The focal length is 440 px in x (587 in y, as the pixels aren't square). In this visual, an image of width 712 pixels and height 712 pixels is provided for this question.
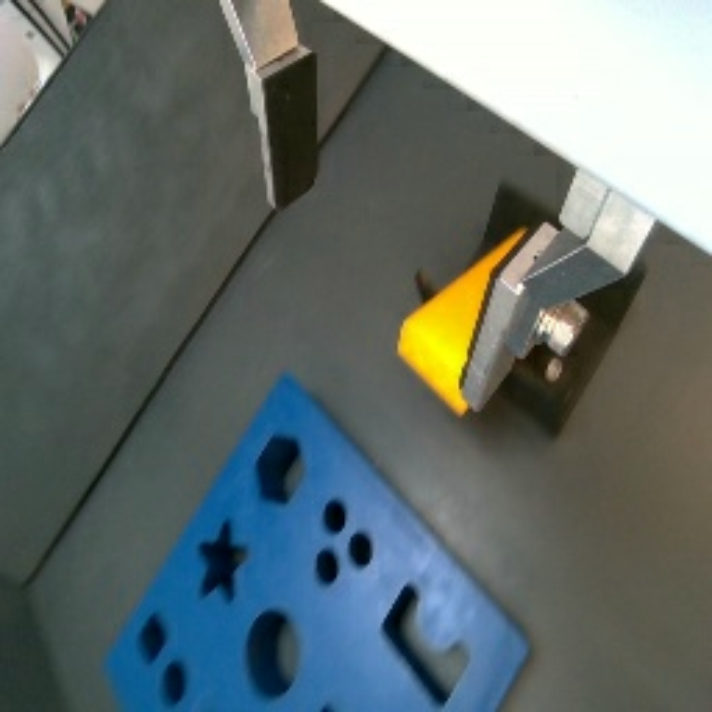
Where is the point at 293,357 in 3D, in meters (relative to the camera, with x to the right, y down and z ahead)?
(-0.053, -0.001, 0.423)

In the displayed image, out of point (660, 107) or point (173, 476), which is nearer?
point (660, 107)

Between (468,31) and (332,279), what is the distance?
35.9 cm

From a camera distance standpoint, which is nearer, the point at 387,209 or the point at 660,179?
the point at 660,179

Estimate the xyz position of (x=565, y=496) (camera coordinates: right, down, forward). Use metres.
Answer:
(0.158, 0.075, 0.313)

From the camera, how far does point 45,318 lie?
1.386 feet

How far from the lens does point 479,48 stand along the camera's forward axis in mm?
76

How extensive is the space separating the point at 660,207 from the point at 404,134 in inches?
16.51

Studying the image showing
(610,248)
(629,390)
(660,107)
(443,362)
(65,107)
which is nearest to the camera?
(660,107)

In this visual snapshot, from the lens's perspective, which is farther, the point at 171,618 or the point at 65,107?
the point at 65,107

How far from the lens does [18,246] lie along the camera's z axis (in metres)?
0.408

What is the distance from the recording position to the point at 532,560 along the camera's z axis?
12.17 inches

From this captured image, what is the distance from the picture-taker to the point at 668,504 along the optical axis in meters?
0.291

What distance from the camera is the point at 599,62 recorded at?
0.207ft

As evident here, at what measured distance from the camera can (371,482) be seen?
31.2cm

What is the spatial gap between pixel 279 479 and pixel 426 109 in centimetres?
31.7

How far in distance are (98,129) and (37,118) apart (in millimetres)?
50

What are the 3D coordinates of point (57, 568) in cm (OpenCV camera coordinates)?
(-30.2, 16.3, 44.8)

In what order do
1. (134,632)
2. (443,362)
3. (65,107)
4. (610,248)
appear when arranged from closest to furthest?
(610,248) < (443,362) < (134,632) < (65,107)

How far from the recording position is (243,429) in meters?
0.419

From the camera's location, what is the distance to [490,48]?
7.4cm

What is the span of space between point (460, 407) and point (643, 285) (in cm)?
19.2

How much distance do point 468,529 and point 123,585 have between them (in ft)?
1.071
